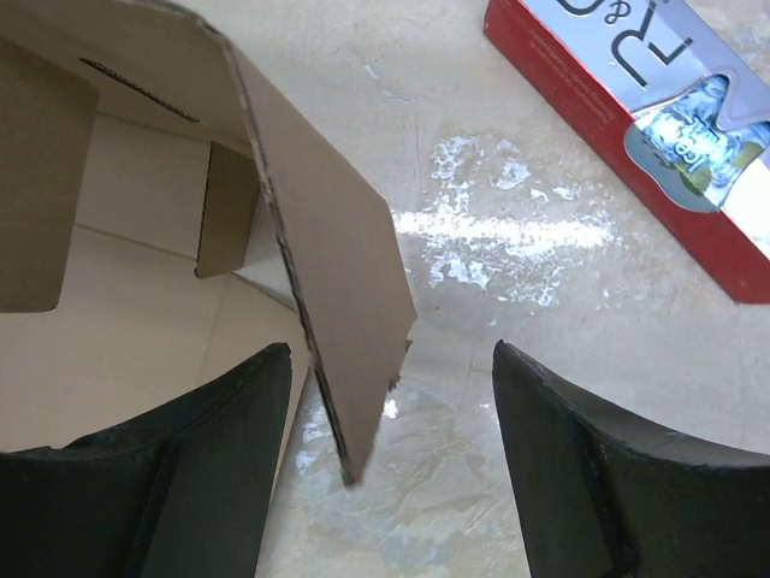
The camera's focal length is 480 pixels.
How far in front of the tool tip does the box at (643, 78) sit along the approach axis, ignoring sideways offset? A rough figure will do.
11 centimeters
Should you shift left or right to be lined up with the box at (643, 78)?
right
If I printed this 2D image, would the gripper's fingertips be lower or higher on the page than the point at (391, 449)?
higher
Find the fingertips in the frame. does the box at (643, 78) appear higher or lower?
higher
